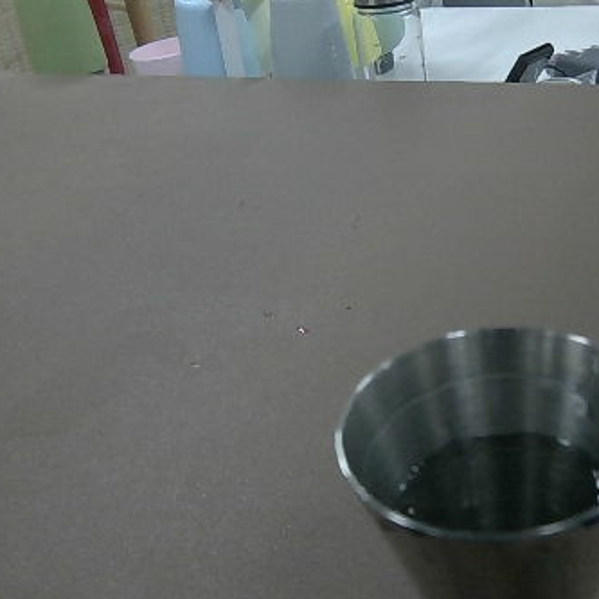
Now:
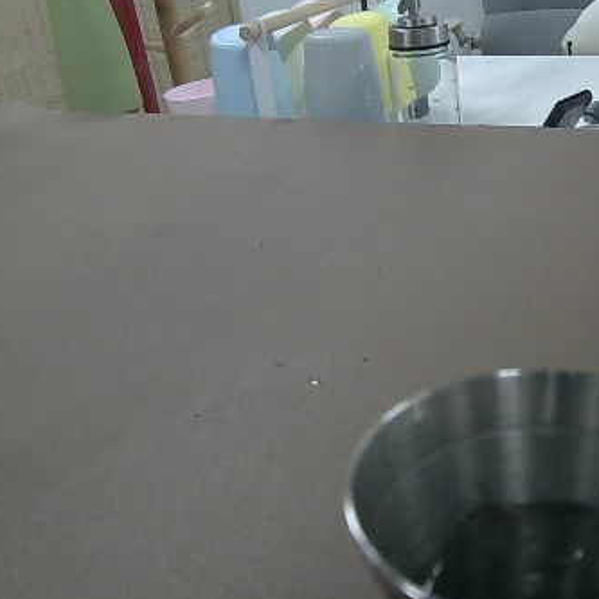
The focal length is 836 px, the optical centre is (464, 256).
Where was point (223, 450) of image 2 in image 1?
[222, 393]
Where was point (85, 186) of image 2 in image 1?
[61, 149]
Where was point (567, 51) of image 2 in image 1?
[528, 2]
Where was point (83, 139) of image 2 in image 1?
[53, 102]
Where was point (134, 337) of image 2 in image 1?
[126, 293]
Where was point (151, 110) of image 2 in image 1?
[117, 71]
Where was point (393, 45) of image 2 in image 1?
[358, 3]
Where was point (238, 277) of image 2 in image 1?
[221, 234]
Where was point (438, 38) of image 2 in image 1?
out of view
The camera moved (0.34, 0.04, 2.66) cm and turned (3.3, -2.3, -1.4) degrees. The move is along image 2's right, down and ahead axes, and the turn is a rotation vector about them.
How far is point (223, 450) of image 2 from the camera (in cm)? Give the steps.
Match in image 1: (222, 393)
Lens distortion: small
Without the rotation = (222, 393) rotated by (-3.3, 2.3, 1.4) degrees = (252, 436)
Shift in x = 252 - 223 = 29 px
Pixels from centre = 252 - 464 = -212 px
Depth = (focal length × move right - pixels from centre × move ahead) / shift = (836 × 0.34 - (-212) × 2.66) / 29 = (284.24 - (-563.92)) / 29 = 848.16 / 29 = 29.2 cm
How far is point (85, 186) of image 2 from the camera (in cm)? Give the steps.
Match in image 1: (61, 149)
Lens distortion: small
Without the rotation = (61, 149) rotated by (-3.3, 2.3, 1.4) degrees = (106, 190)
Shift in x = 106 - 85 = 21 px
Pixels from centre = 106 - 464 = -358 px
Depth = (focal length × move right - pixels from centre × move ahead) / shift = (836 × 0.34 - (-358) × 2.66) / 21 = (284.24 - (-952.28)) / 21 = 1236.52 / 21 = 58.9 cm
